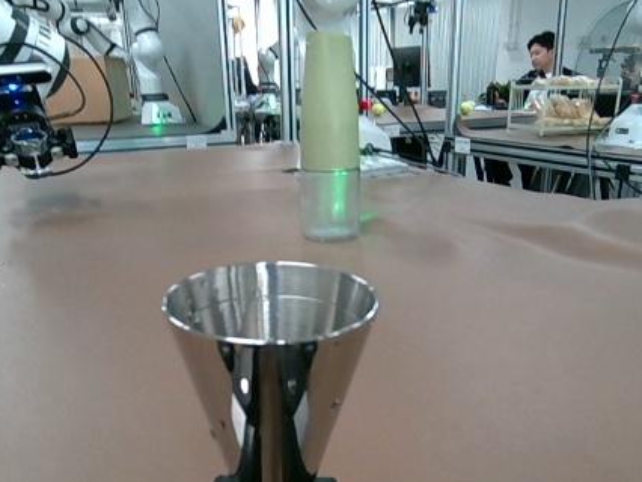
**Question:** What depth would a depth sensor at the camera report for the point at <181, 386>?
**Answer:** ~36.0 cm

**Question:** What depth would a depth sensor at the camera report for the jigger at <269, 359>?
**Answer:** ~10.3 cm

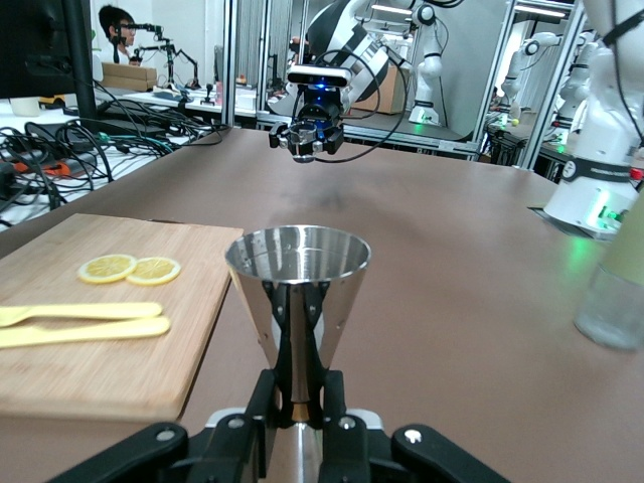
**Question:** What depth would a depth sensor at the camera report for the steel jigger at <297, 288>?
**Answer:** ~10.6 cm

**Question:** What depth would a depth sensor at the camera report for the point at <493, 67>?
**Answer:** ~201.7 cm

